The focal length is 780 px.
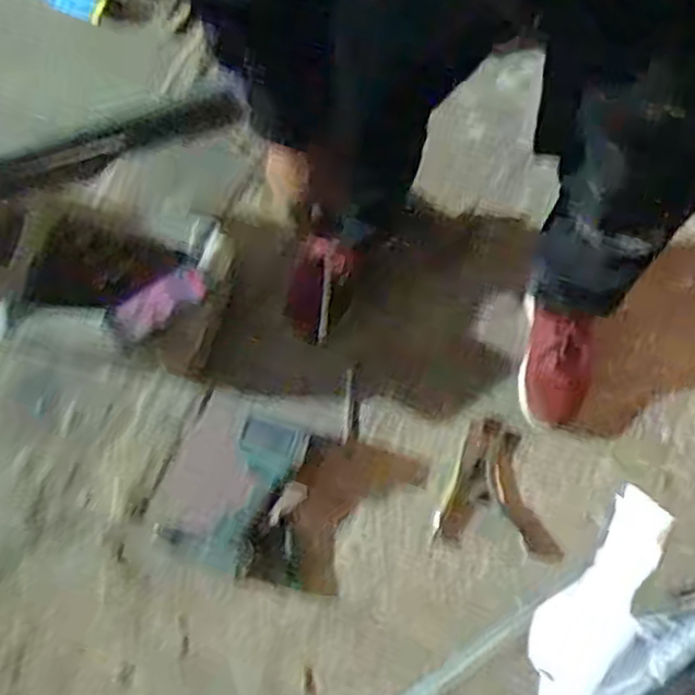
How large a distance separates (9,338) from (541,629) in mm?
982

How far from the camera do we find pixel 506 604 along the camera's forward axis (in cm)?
113.5

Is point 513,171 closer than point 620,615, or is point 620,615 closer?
point 620,615

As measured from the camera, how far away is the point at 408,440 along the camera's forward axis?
1.22 meters

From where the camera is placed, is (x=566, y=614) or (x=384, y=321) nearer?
(x=566, y=614)

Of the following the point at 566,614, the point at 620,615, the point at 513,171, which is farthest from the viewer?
the point at 513,171

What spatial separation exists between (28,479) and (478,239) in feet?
2.70

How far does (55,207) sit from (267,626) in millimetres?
705

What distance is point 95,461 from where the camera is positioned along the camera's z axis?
120.9 centimetres

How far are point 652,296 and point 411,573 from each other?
61.4cm

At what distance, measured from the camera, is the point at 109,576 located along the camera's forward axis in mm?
1154

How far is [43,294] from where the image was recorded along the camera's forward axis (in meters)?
1.17

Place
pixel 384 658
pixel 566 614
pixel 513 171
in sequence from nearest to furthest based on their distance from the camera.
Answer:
1. pixel 566 614
2. pixel 384 658
3. pixel 513 171

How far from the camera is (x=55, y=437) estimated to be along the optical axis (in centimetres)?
121.1

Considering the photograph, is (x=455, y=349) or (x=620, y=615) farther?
(x=455, y=349)

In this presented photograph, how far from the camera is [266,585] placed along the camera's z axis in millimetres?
1118

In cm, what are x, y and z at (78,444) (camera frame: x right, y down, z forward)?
(-41.8, 15.0, 121.1)

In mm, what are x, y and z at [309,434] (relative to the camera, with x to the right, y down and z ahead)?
(-57, 132, 1182)

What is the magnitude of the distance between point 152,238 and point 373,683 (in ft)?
2.69

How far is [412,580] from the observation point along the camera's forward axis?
1.13m

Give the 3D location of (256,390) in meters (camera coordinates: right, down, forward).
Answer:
(-0.137, 0.065, 1.168)

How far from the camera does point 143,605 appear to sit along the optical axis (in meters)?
1.14

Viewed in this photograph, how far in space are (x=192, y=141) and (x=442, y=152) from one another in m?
0.44
